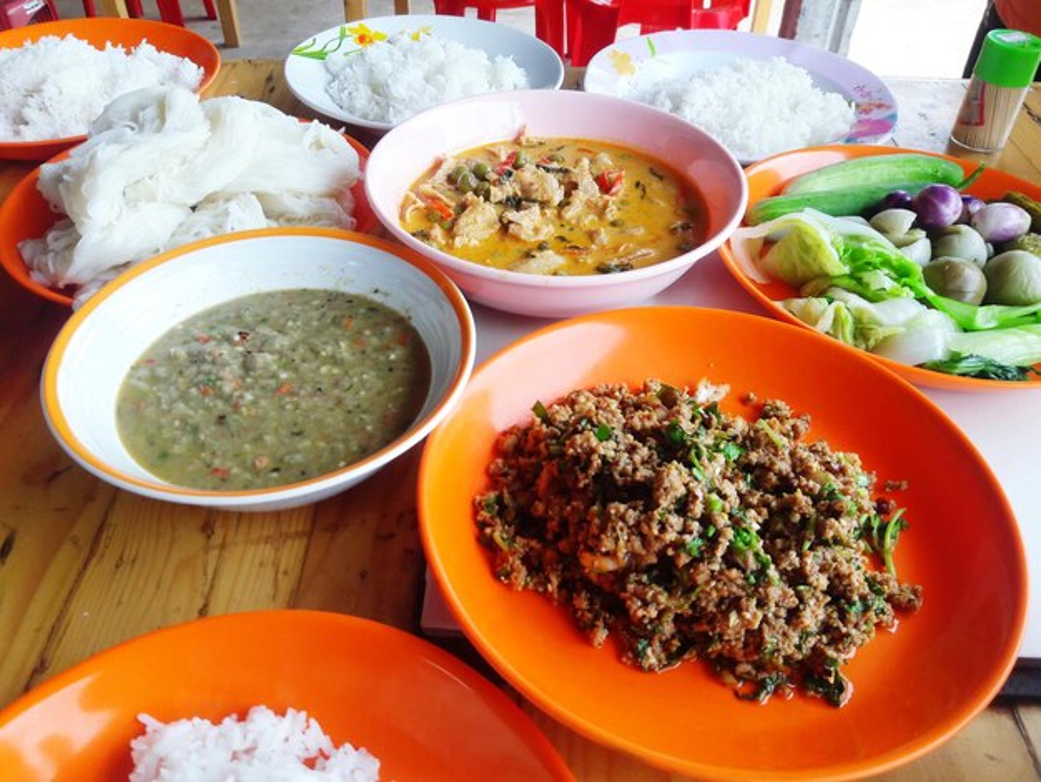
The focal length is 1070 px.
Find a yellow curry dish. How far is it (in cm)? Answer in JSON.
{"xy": [554, 207], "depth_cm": 55.6}
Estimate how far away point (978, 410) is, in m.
0.48
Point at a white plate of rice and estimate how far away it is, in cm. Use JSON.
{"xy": [747, 90], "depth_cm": 65.5}
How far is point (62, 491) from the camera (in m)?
0.44
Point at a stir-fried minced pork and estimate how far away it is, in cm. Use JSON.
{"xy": [699, 533], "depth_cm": 38.1}
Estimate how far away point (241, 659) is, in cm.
36.5
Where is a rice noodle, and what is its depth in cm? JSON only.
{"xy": [183, 182], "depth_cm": 50.9}
